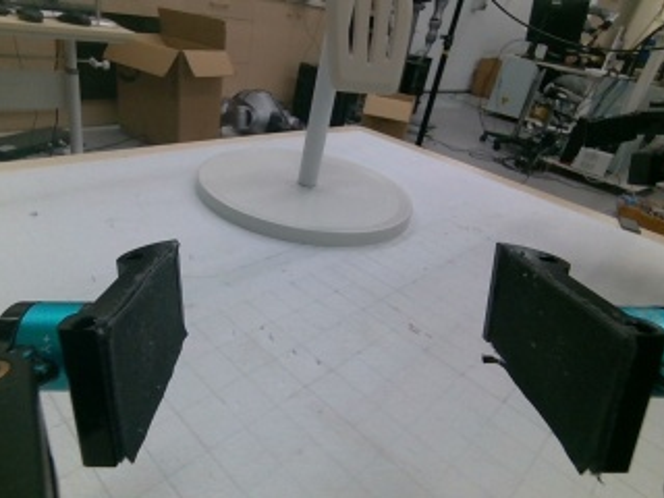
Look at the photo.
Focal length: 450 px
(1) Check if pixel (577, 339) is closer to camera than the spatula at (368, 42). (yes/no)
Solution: Yes.
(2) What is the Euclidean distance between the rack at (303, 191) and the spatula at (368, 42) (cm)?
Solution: 13.8 centimeters
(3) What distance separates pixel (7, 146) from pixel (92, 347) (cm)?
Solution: Straight line: 233.7 centimeters.
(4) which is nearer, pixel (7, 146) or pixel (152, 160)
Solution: Pixel (152, 160), it seems.
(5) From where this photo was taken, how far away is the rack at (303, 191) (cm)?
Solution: 42.0 centimeters from the camera.
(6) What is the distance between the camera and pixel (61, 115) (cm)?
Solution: Depth: 191.2 centimeters.
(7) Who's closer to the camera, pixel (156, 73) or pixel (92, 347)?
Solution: Pixel (92, 347), it seems.
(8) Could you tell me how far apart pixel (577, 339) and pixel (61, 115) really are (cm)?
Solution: Estimated: 231.3 centimeters.
